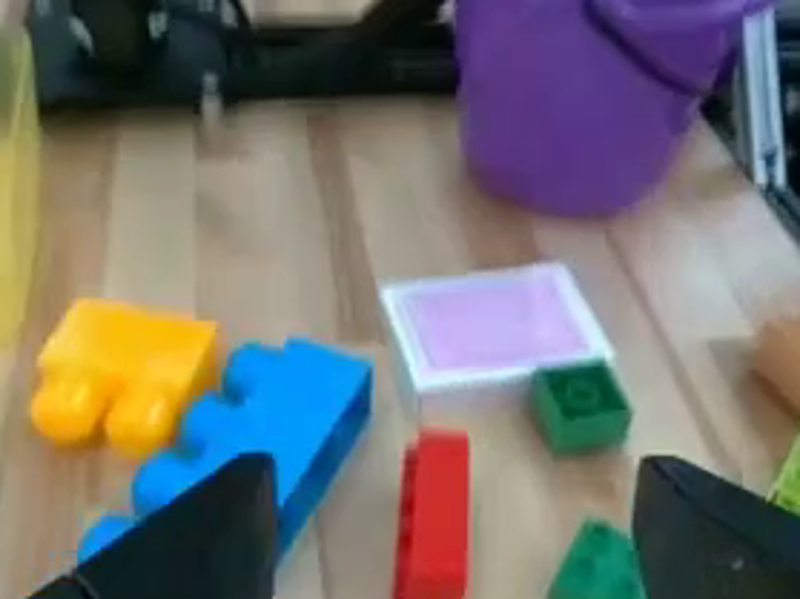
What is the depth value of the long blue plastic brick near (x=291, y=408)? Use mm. 360 mm
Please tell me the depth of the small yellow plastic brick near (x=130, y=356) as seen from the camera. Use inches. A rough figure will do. 15 in
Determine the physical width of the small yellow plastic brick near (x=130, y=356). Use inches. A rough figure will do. 3 in
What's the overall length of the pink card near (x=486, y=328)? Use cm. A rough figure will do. 9 cm
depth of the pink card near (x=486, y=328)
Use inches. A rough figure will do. 16 in
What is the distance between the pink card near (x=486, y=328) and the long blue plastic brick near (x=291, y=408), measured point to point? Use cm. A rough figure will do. 10 cm
